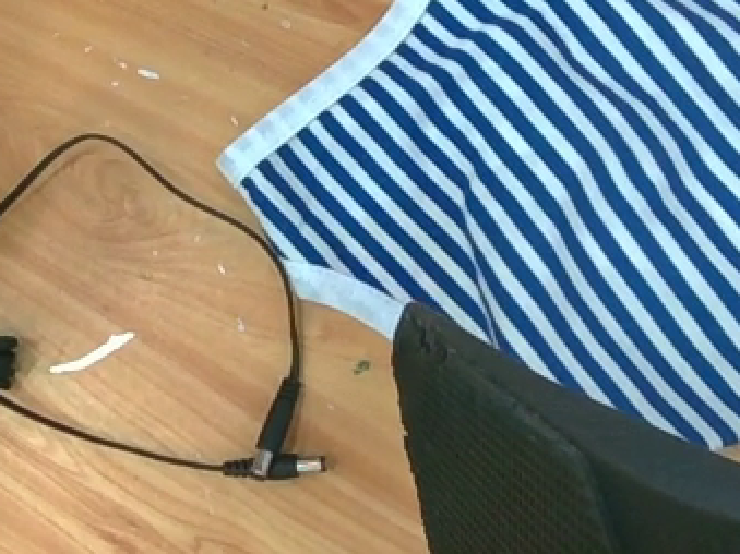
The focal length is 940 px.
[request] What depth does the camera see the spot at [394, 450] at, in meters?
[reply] Close to 0.33 meters.
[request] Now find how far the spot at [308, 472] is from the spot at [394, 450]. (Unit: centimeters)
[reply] Looks like 3 centimeters.
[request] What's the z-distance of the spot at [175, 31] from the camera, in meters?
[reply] 0.34 meters.
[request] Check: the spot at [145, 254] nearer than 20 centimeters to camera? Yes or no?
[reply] no
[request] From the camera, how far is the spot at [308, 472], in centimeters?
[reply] Around 32 centimeters.
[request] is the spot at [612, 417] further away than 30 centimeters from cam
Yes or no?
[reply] no
